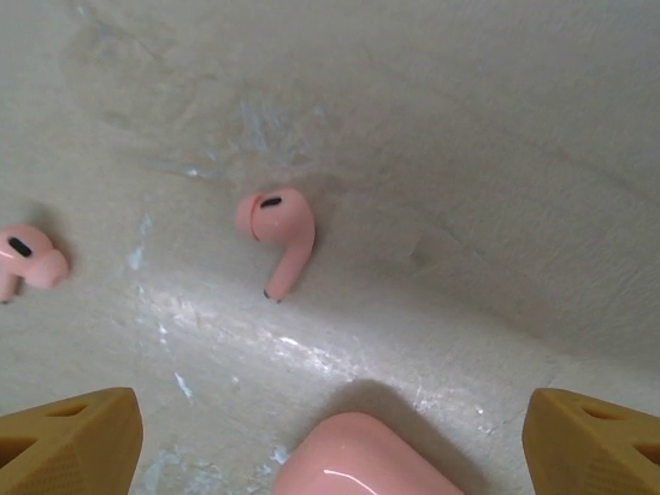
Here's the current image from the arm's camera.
Q: In the image, is the tiny salmon-pink plastic earbud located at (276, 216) up or down from the pink charging case located at (353, 478)?
A: up
Q: Would moving right or moving left take the gripper toward the tiny salmon-pink plastic earbud?
A: left
